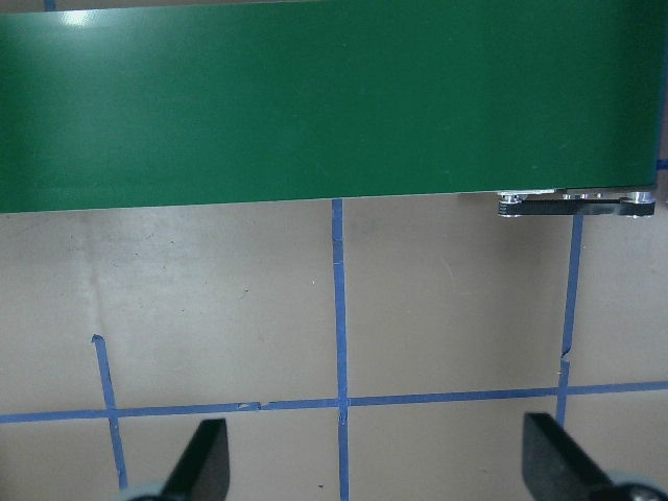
the point at (271, 429) distance to camera (cm) ... 52.6
the point at (27, 234) distance to camera (cm) ... 46.7
the point at (445, 376) distance to camera (cm) ... 51.7
the point at (565, 353) distance to camera (cm) ... 51.5
the point at (492, 342) distance to camera (cm) ... 50.9
the point at (415, 389) distance to camera (cm) ... 52.0
